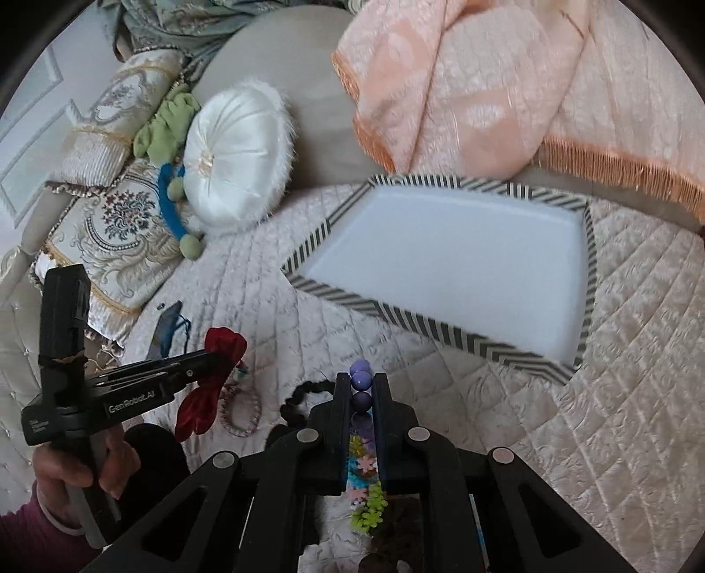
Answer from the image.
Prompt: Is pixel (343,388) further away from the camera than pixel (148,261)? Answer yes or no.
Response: No

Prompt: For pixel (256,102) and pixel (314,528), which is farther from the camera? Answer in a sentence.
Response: Pixel (256,102) lies farther out.

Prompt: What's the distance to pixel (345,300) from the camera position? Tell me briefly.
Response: 282 millimeters, roughly.

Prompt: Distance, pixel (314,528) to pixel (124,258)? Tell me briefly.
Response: 746 millimeters

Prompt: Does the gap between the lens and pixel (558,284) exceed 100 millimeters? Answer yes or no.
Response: Yes

